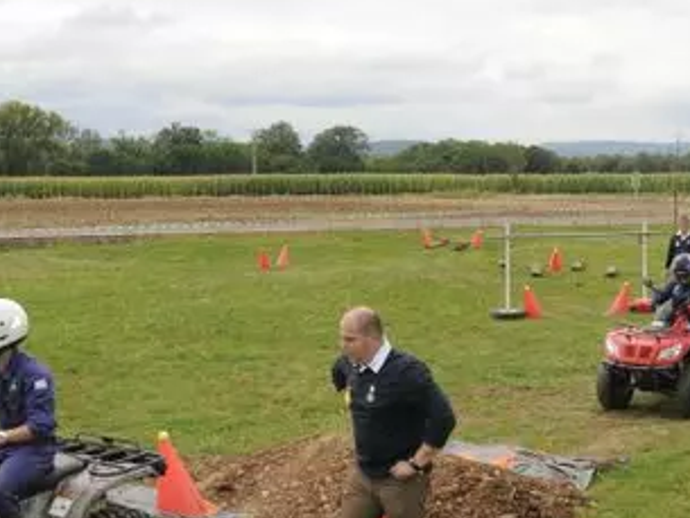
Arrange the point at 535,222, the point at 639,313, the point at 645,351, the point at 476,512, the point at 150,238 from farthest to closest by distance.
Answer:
the point at 535,222 → the point at 150,238 → the point at 639,313 → the point at 645,351 → the point at 476,512

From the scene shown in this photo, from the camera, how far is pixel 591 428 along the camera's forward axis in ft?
46.1

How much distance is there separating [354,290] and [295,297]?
5.83 feet

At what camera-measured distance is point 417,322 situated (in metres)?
22.8

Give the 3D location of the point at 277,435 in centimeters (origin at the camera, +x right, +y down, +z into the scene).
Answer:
(-70, 183, 1355)

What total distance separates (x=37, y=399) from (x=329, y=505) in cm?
335

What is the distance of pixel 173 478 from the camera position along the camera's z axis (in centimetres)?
1043

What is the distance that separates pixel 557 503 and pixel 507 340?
34.2 feet

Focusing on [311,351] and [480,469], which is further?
[311,351]

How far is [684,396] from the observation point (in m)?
14.3

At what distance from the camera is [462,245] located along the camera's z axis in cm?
4023

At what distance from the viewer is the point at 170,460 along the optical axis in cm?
1036

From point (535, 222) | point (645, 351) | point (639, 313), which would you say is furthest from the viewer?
point (535, 222)

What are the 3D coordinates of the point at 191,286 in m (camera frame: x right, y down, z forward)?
(-3.30, 0.59, 28.17)

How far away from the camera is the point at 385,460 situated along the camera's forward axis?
7.43m

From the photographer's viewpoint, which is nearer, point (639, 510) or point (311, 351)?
point (639, 510)

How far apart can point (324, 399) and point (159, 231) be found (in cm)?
3030

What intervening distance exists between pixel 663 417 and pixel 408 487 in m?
7.90

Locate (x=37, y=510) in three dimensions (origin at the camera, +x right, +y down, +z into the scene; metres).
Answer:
(-1.83, 1.49, 7.70)

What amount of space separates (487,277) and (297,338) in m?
11.2

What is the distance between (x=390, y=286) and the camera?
2829cm

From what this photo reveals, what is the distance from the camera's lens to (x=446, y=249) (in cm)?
3938

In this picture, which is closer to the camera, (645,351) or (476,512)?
(476,512)
